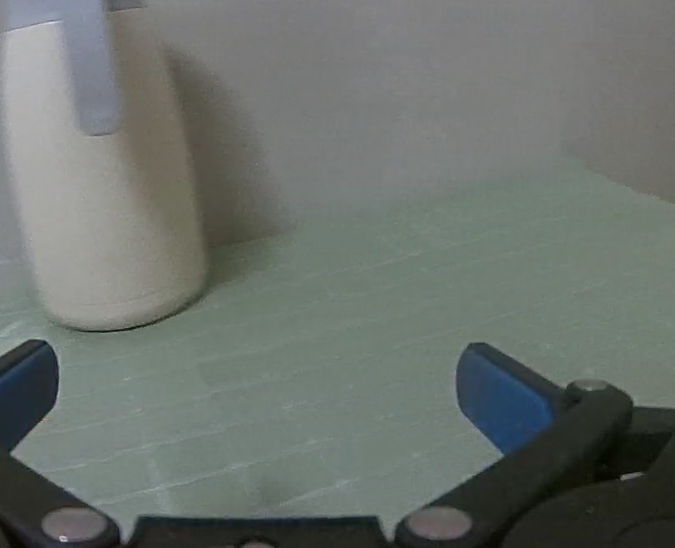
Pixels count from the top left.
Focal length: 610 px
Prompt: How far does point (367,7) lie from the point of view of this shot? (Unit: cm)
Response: Looks like 53.1 cm.

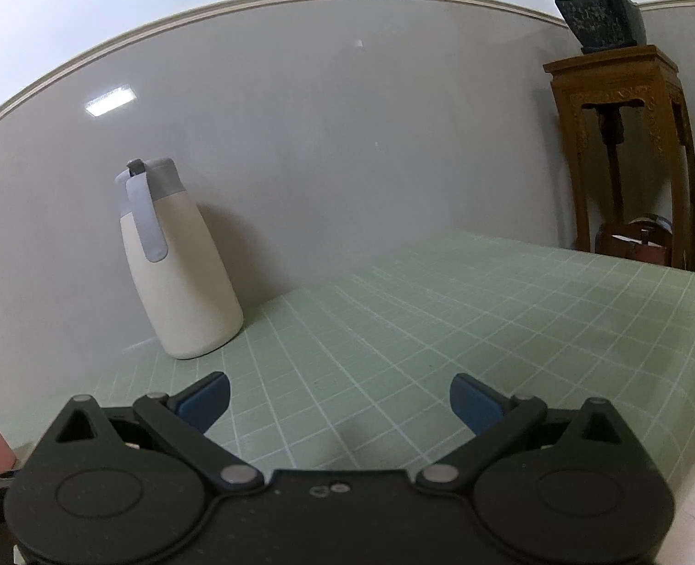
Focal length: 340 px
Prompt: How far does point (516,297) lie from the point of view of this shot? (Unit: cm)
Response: Looks like 32.6 cm.

